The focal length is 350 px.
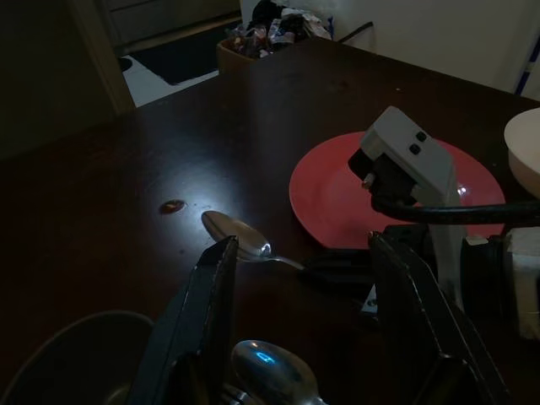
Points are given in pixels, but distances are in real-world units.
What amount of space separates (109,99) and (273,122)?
63.8 centimetres

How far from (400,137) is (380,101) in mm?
380

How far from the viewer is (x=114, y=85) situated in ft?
3.00

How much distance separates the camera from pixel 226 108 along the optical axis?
539mm

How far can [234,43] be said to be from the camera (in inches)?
63.45

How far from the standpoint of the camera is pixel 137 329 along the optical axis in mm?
213

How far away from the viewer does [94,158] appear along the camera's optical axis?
0.46 meters

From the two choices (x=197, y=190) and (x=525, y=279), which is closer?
(x=525, y=279)

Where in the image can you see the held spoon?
(236, 236)

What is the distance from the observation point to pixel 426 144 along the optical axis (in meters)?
0.18

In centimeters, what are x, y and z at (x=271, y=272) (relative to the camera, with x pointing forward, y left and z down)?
(30.0, 0.1, 6.4)

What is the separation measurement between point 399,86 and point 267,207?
0.34 m

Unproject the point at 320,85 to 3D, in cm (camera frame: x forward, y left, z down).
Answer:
(57.6, -8.0, -19.3)

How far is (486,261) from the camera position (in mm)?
179

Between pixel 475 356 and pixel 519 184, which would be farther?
pixel 519 184

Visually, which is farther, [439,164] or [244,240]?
[244,240]

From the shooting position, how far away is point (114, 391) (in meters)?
0.23

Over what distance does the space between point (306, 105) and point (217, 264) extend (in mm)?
476
